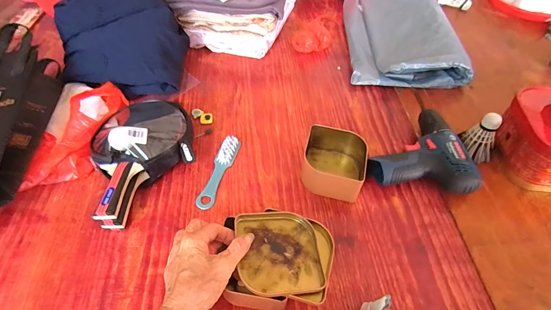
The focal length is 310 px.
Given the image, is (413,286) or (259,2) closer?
(413,286)

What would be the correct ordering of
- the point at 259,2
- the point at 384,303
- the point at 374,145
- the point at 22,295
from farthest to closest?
the point at 259,2, the point at 374,145, the point at 22,295, the point at 384,303

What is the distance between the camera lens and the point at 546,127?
494 mm

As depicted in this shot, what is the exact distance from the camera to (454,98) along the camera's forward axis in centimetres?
66.3

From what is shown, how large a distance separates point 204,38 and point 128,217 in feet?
1.526

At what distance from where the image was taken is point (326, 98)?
65.5cm

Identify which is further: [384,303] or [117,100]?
[117,100]

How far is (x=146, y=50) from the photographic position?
0.640 metres

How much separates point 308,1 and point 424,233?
74.9cm

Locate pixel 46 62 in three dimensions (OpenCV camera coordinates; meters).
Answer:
(-0.518, -0.209, 0.694)

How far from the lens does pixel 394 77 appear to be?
0.656 metres

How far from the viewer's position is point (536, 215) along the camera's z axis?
48.2cm

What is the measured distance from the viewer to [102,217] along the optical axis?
42.9 centimetres

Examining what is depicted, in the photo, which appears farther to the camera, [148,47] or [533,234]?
[148,47]

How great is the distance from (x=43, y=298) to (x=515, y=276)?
63.8 centimetres

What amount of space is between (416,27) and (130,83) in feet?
2.164

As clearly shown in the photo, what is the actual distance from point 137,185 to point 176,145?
90 millimetres

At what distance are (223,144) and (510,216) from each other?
1.547 ft

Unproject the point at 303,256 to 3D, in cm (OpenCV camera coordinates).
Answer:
(3.4, 12.4, 37.9)

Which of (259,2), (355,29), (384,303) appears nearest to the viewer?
(384,303)

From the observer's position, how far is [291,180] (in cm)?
53.2

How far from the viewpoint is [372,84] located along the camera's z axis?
0.673 m

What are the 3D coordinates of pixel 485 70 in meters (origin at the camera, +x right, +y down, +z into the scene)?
(0.462, -0.185, 0.704)
